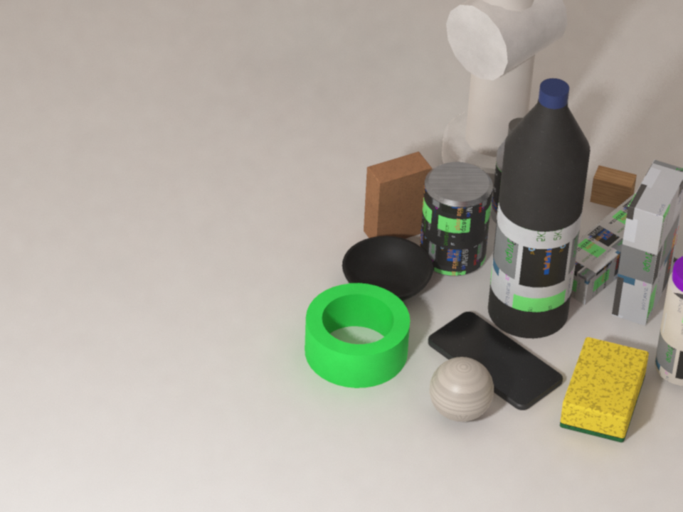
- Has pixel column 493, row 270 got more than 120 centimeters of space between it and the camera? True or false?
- true
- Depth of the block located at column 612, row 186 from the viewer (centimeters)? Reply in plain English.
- The block located at column 612, row 186 sits about 282 centimeters away.
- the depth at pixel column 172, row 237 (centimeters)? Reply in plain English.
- 277 centimeters or so.
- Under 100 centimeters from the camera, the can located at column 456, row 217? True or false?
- false
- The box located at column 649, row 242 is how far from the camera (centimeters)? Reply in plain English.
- That's 262 centimeters.
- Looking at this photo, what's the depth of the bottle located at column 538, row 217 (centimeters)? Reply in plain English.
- 256 centimeters.
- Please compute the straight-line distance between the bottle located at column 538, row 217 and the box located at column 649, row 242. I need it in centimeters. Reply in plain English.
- About 14 centimeters apart.
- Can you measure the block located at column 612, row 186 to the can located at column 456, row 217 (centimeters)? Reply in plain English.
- Approximately 23 centimeters.
